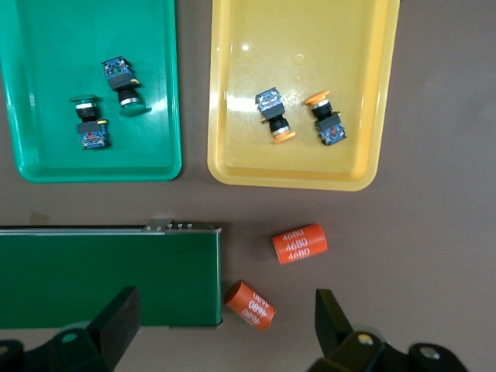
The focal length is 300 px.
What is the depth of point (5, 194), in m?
0.487
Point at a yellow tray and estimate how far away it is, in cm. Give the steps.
Position in the image: (300, 46)
Opposite edges: (210, 89), (386, 95)
Size in the image = √((386 − 210)² + (95 − 89)²) = 176 px
True size ≈ 26.3 cm
Depth = focal length × true size / size in the image = 300 × 26.3 / 176 = 44.8 cm
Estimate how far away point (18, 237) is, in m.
0.426
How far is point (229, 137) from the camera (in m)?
0.479
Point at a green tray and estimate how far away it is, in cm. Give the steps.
Position in the image: (56, 42)
Opposite edges: (5, 91), (178, 89)
Size in the image = √((178 − 5)² + (91 − 89)²) = 173 px
True size ≈ 25.2 cm
Depth = focal length × true size / size in the image = 300 × 25.2 / 173 = 43.7 cm
